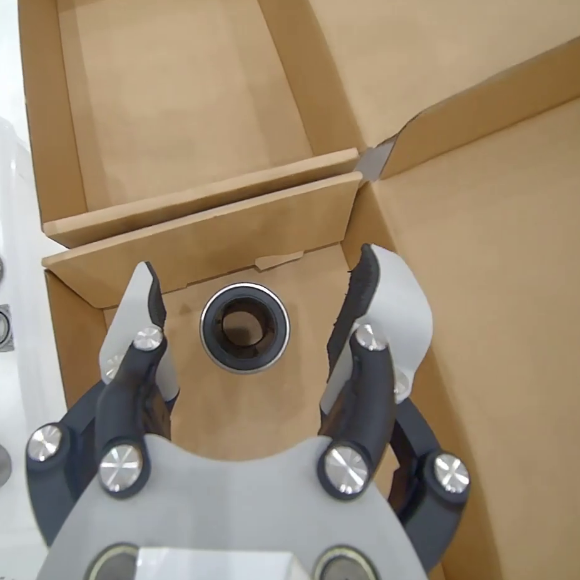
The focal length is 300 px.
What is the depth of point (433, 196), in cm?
16.5
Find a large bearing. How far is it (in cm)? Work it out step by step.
Location: (255, 301)
Endpoints: (200, 328), (290, 328)
Size in pixels = 290 - 200 = 90 px
True size: about 5.0 cm
Depth = focal length * true size / size in pixels = 300 * 5.0 / 90 = 16.7 cm
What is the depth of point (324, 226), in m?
0.21
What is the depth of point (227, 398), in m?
0.23
